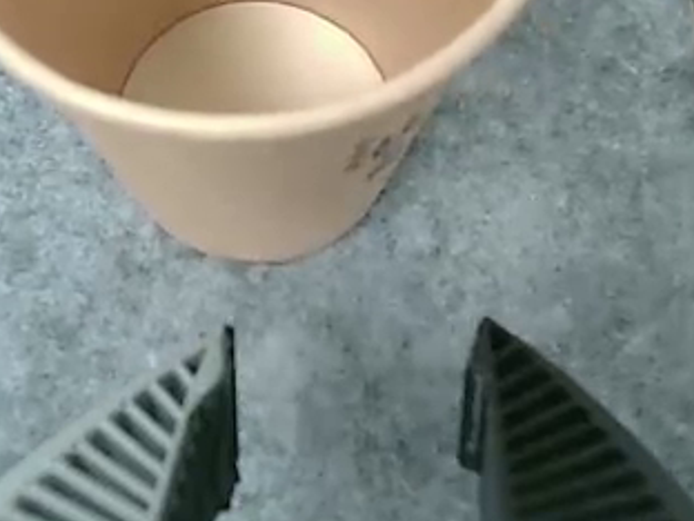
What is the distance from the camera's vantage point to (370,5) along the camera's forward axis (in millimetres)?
185

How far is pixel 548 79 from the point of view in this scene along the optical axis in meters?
0.202

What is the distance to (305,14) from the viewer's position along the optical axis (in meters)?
0.197

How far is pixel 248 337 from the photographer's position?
0.186 meters

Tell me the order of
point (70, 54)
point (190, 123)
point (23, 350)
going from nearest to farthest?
point (190, 123)
point (70, 54)
point (23, 350)

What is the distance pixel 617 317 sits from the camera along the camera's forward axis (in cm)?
19.1

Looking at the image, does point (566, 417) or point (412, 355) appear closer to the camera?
point (566, 417)

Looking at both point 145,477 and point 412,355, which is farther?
point 412,355

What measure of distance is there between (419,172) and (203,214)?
0.061 metres

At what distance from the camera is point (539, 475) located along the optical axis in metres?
0.106

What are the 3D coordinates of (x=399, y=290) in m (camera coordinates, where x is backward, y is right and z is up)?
(-0.189, 0.010, -0.006)

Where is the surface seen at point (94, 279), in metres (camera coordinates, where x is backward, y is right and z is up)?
(-0.186, -0.047, -0.003)

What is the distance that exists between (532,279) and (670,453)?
39 millimetres

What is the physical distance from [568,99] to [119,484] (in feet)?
0.435

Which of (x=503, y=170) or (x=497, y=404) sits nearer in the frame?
(x=497, y=404)

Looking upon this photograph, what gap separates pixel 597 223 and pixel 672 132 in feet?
0.085

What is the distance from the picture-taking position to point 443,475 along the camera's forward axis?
18.2 cm

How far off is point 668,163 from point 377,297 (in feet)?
0.213

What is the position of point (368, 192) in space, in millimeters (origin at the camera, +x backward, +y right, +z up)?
(-161, 3, 11)

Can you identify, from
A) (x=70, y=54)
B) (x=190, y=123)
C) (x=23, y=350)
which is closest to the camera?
(x=190, y=123)

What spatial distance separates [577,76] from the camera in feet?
0.666

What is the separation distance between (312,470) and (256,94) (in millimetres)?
72

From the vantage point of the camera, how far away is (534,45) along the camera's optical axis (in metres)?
0.204
